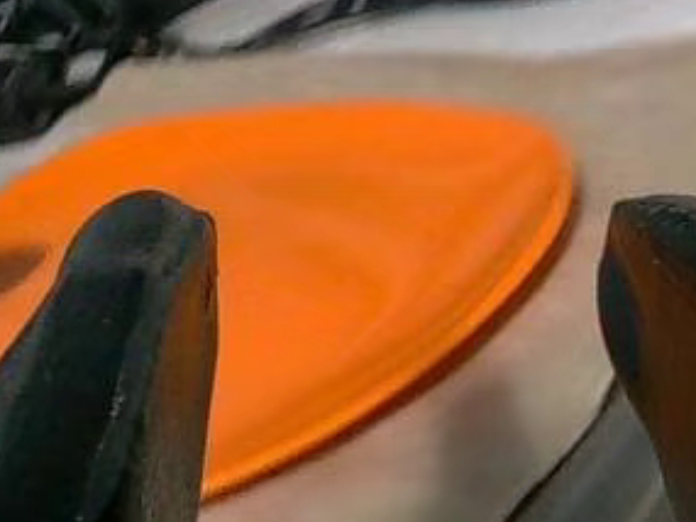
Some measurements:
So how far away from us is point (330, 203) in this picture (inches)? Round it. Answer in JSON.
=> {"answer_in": 12}
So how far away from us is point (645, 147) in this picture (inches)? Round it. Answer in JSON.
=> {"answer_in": 11}
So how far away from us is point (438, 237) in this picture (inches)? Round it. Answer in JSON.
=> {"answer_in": 11}
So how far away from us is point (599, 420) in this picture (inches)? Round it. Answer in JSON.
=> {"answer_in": 8}
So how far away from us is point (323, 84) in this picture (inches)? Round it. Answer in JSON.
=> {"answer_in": 16}
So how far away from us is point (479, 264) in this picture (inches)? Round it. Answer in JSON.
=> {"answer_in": 10}
